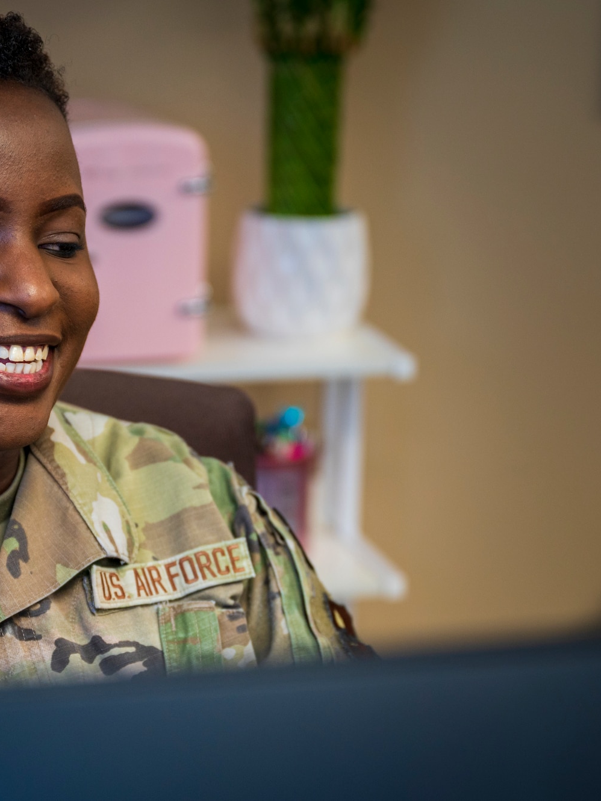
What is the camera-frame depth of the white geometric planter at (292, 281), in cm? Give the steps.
Opposite edges: (233, 272), (368, 273)
Actual size across the line of sight ≈ 11.1 cm
Size in pixels = √((368 - 233)² + (273 - 272)²) = 135 px
Focal length ≈ 3190 px
Distance from the camera = focal length × actual size / size in pixels = 3190 × 11.1 / 135 = 262.3 cm
